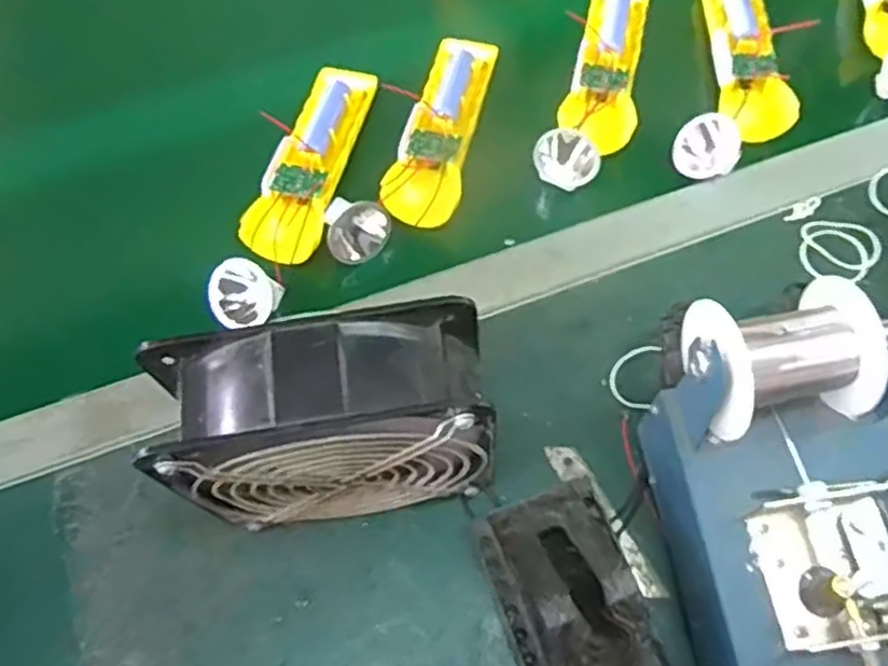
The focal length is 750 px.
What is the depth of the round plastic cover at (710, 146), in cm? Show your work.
Opposite edges: (672, 146), (741, 146)
Actual size ≈ 4.8 cm
Apparent size = 741 − 672 = 69 px
Distance = focal length × actual size / apparent size = 750 × 4.8 / 69 = 52.2 cm
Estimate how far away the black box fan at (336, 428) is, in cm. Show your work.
Opposite edges: (134, 464), (493, 407)
Actual size ≈ 18.1 cm
Apparent size = √((493 − 134)² + (464 − 407)²) = 363 px
Distance = focal length × actual size / apparent size = 750 × 18.1 / 363 = 37.4 cm
